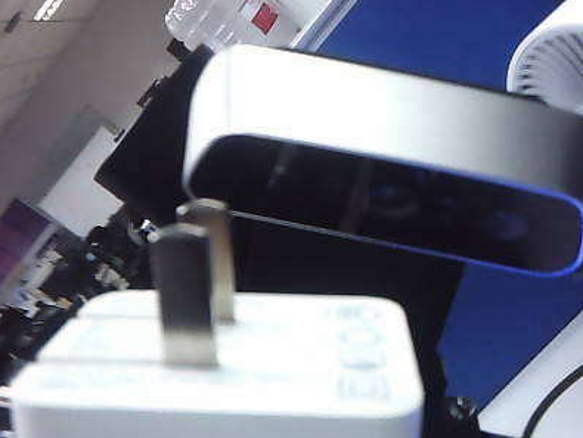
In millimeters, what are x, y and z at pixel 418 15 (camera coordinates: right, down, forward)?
(121, -194, 650)

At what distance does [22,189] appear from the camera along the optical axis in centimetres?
637.0

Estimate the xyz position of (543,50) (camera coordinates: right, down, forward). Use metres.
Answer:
(0.203, -0.135, 0.547)

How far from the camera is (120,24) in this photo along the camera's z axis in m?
6.245

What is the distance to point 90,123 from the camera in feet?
20.957

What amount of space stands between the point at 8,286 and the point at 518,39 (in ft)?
20.538

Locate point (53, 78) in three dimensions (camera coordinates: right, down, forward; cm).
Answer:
(-219.0, -128.8, 631.7)

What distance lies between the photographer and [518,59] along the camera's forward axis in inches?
22.35

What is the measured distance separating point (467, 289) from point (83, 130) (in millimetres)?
6130

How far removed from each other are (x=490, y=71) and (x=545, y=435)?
362mm

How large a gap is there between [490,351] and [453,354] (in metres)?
0.041

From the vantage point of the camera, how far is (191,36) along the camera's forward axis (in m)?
1.782

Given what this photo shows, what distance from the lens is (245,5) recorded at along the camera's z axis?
1774 millimetres

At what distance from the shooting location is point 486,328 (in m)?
0.720

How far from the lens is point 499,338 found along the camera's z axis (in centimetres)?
72.5

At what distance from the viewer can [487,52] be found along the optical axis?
667mm
